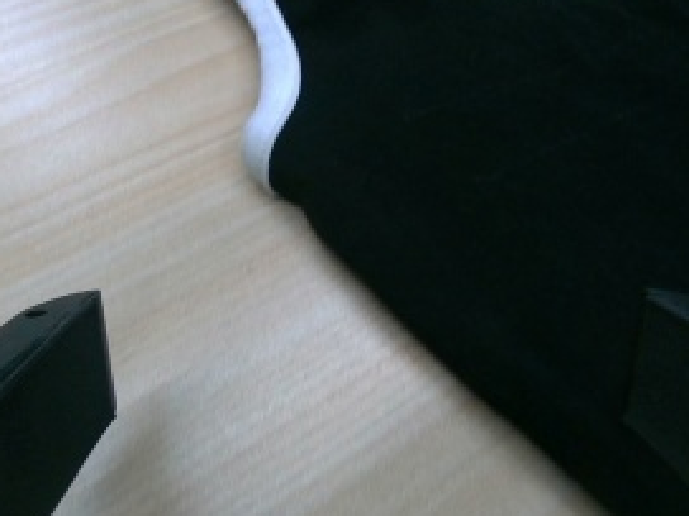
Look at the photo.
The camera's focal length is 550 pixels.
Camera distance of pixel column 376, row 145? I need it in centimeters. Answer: 14.8 centimeters
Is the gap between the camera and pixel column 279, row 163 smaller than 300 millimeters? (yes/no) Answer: yes
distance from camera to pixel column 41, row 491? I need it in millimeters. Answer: 68 millimeters
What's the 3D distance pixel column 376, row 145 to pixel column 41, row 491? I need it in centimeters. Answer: 11.1 centimeters
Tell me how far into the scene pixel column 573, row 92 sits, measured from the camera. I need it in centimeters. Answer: 16.7 centimeters
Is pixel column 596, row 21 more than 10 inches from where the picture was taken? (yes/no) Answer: no
